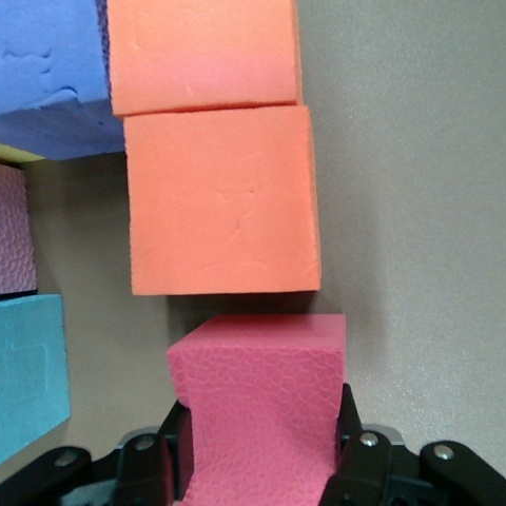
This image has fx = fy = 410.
Would the orange block at [222, 179] turn out too wide for fingers spreading to 7.7 cm? Format: JSON -> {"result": false}
Where the deep pink block at [257, 378] currently is, that's where the orange block at [222, 179] should go; what's the move in the camera's left/right, up/down and forward/back directions? (Unit: centimetres) A rough figure will do. Count right and up and forward as positive. Format: JSON -> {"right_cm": 1, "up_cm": -6, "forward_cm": 0}
